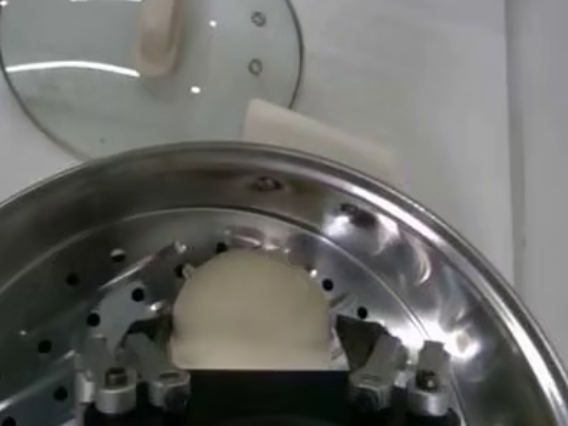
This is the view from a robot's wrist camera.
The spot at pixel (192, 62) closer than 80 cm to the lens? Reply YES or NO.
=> YES
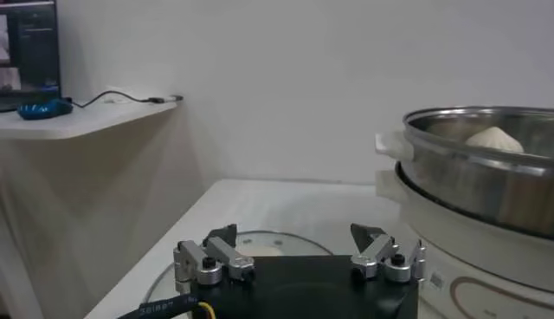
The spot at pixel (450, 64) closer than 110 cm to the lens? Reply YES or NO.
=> YES
